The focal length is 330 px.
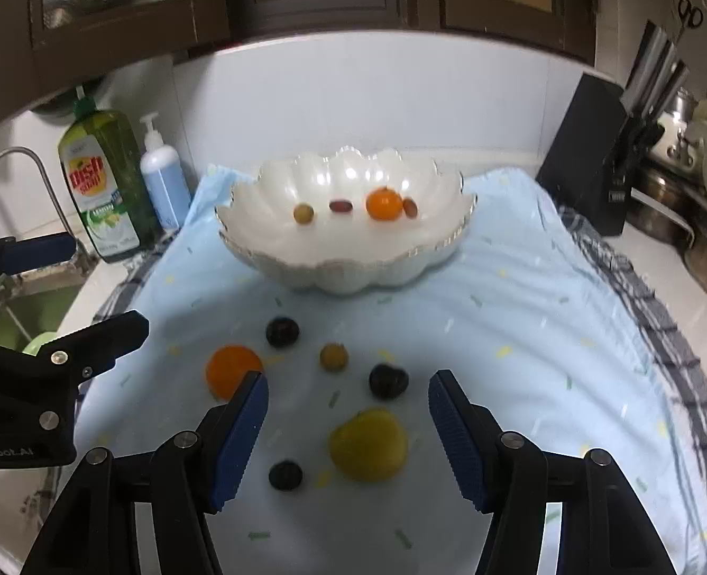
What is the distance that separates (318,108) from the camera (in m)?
0.417

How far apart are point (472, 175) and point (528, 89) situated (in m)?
0.189

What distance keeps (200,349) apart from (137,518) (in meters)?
0.162

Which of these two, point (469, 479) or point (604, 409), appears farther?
point (604, 409)

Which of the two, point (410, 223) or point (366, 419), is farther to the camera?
point (410, 223)

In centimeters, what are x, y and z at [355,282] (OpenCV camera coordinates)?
(0.1, -0.4, 27.3)

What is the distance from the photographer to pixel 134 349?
0.117 m

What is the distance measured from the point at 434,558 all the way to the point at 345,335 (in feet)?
0.628

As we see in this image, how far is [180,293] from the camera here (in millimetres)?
328

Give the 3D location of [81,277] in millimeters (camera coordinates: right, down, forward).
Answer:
(-449, -17, 400)

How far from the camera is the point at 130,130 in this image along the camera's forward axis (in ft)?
1.112

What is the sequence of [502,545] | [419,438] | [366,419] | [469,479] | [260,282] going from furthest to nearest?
[260,282], [419,438], [366,419], [469,479], [502,545]

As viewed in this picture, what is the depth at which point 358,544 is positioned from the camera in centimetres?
15.1

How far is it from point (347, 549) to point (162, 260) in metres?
0.384

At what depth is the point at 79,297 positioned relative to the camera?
1.138ft

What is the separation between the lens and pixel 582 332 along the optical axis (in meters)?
0.256

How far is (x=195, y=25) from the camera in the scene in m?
0.279

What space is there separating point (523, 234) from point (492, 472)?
38.8cm

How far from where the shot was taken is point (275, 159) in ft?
1.509

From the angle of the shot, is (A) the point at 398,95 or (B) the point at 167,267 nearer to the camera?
(B) the point at 167,267

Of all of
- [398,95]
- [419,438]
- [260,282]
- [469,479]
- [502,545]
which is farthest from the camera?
[398,95]

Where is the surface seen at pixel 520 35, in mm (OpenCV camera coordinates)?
(301, -449, 394)

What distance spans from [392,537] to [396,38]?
53.8 centimetres
